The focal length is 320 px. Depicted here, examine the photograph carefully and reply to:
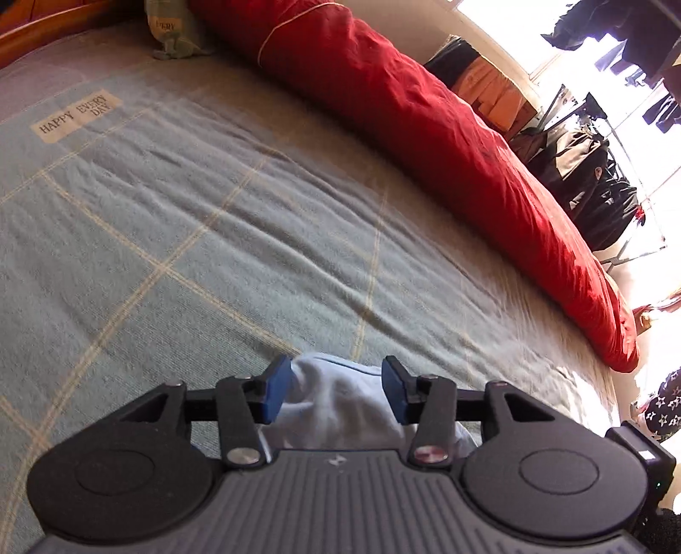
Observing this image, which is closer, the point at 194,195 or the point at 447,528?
the point at 447,528

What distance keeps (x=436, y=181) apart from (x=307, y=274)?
0.381m

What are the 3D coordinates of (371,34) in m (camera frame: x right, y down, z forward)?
(0.069, -0.518, 0.495)

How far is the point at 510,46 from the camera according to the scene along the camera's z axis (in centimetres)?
150.9

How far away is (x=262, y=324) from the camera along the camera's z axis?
0.754 ft

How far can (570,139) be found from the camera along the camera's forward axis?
1342 millimetres

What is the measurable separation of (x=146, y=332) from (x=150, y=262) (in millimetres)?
56

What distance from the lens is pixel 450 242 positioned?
51.0cm

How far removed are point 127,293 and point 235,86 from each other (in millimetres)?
408

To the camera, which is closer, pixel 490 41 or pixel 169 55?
pixel 169 55

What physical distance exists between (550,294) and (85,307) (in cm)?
87.1

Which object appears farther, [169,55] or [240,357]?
[169,55]

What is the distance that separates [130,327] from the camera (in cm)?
17.1

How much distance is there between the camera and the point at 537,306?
62.8 centimetres

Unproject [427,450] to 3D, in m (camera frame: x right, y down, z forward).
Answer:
(0.020, 0.035, 0.061)

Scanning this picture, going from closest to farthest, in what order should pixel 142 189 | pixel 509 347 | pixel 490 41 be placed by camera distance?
pixel 142 189 → pixel 509 347 → pixel 490 41

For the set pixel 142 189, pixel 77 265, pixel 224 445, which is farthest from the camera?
pixel 142 189

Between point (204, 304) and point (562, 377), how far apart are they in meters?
0.681

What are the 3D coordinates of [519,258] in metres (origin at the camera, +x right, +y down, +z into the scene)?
(0.405, -0.066, 0.625)

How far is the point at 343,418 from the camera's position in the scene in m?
0.190

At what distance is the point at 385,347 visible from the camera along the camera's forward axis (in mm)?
293

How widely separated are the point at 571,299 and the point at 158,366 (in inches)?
34.36

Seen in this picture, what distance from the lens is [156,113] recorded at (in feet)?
0.949
